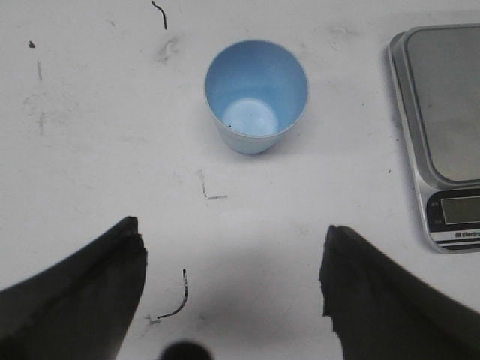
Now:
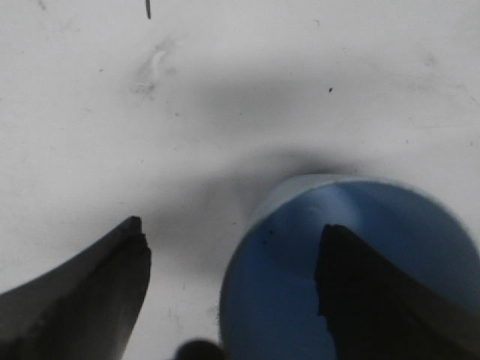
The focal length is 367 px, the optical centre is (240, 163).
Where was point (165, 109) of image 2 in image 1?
[173, 68]
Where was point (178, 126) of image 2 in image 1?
[179, 76]
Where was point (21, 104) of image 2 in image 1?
[99, 68]
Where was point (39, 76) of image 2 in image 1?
[109, 55]
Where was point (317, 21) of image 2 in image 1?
[247, 28]
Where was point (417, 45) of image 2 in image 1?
[295, 37]
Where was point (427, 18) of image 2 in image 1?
[298, 25]
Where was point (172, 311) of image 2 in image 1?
[177, 171]
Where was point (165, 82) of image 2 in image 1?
[173, 56]
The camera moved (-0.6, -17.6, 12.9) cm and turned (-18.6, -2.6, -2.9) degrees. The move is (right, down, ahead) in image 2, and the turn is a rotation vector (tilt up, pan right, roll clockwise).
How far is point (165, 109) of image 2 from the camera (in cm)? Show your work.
Same point in image 1: (173, 68)
Lens distortion: small
Without the rotation = (173, 68) rotated by (18.6, 2.6, 2.9) degrees = (190, -79)
Shift in y = -79 - 109 = -188 px
Pixels from centre = -79 - 163 = -242 px
Depth = (focal length * move down - pixels from centre * move ahead) / shift = (367 * (-17.6) - (-242) * 12.9) / (-188) = (-6459.2 - (-3121.8)) / (-188) = -3337.4 / (-188) = 17.8 cm
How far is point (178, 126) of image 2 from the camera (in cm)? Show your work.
Same point in image 1: (179, 76)
Lens distortion: small
Without the rotation = (179, 76) rotated by (18.6, 2.6, 2.9) degrees = (197, -68)
Shift in y = -68 - 126 = -194 px
Pixels from centre = -68 - 163 = -231 px
Depth = (focal length * move down - pixels from centre * move ahead) / shift = (367 * (-17.6) - (-231) * 12.9) / (-194) = (-6459.2 - (-2979.9)) / (-194) = -3479.3 / (-194) = 17.9 cm
